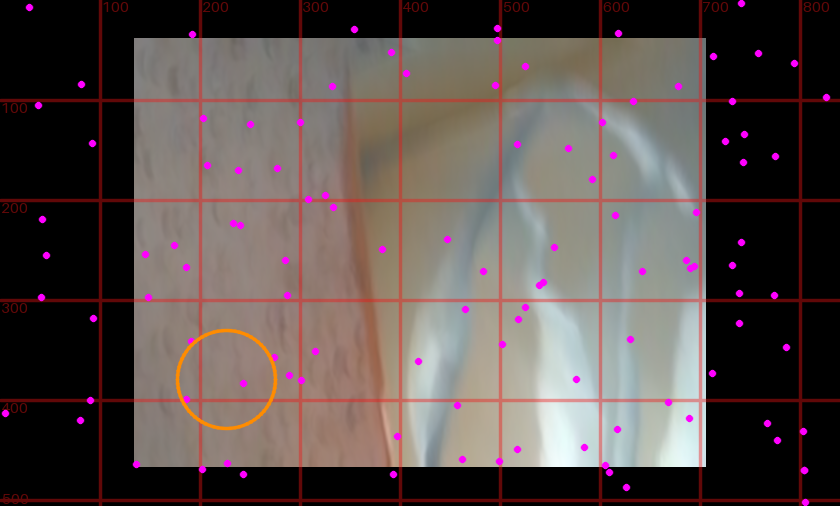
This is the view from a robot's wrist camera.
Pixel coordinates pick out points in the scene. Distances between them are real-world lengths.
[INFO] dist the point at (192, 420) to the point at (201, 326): 2 centimetres
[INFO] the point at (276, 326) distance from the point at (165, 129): 6 centimetres
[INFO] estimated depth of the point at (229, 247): 21 centimetres
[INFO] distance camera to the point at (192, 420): 21 centimetres
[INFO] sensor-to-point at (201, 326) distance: 21 centimetres
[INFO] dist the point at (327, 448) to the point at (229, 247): 6 centimetres
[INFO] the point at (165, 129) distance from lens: 21 centimetres
